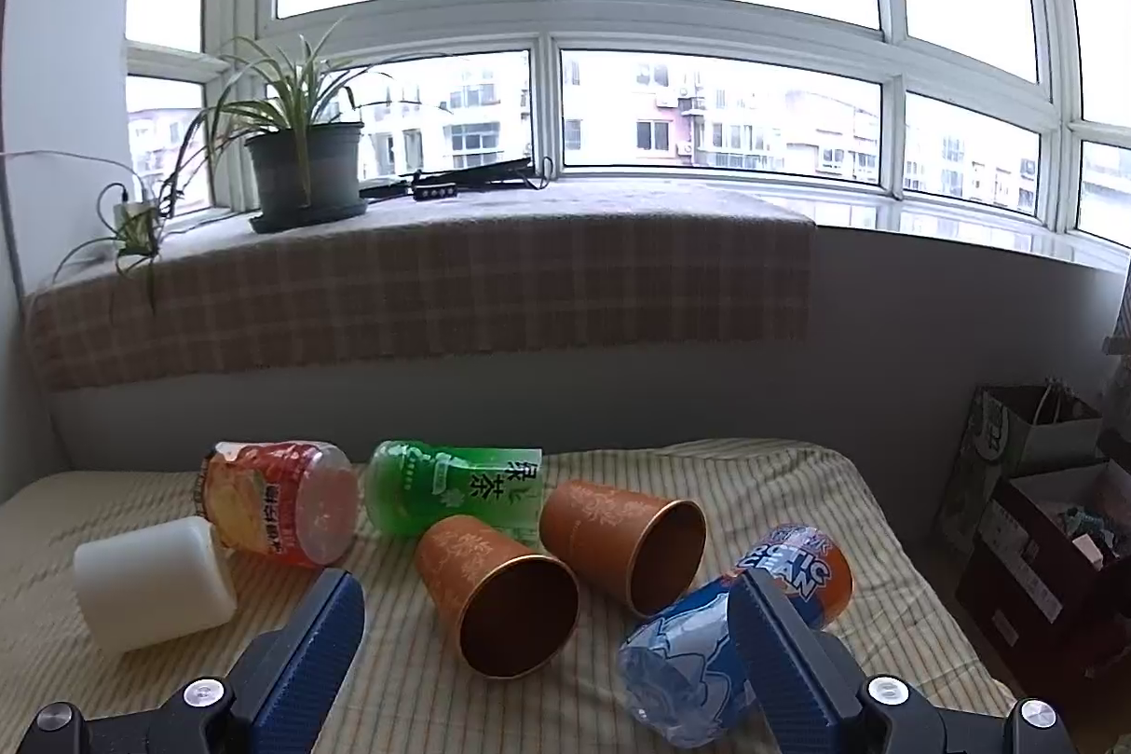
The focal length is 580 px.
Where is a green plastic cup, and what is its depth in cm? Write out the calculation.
Pixel: (419, 486)
Edges: (364, 488), (542, 488)
Span in pixels = 542 − 364 = 178 px
Physical span ≈ 11.9 cm
Distance from the camera = focal length × physical span ÷ span in pixels = 580 × 11.9 ÷ 178 = 38.8 cm
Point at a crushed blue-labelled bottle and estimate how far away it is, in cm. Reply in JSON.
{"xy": [684, 675], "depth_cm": 21.5}
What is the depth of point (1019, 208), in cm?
123.6
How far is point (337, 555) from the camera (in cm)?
36.9
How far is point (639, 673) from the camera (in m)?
0.237
